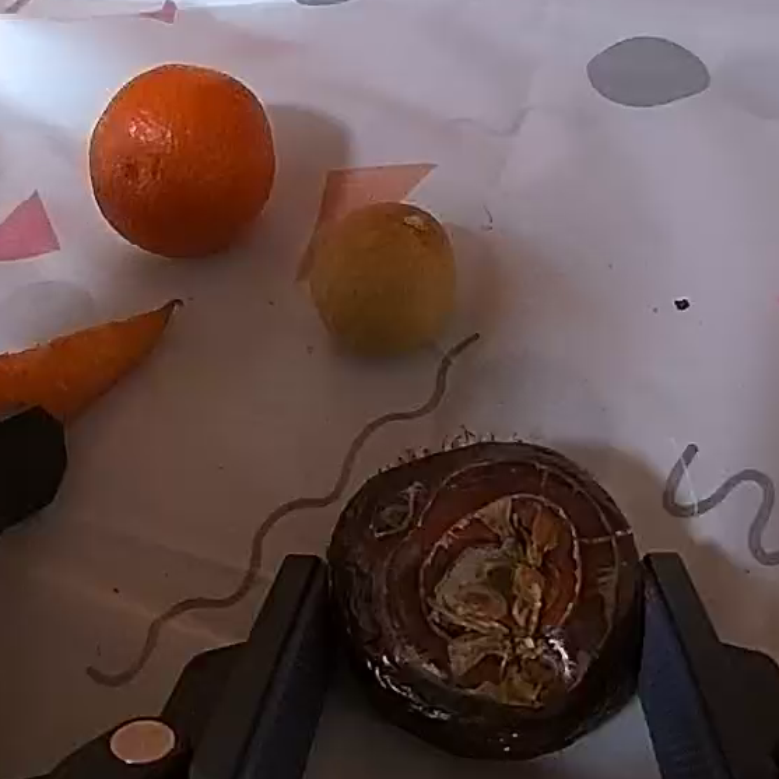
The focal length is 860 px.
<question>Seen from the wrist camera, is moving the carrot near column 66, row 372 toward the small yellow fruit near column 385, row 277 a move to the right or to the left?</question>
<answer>right</answer>
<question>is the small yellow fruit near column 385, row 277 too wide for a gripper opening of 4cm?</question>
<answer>nope</answer>
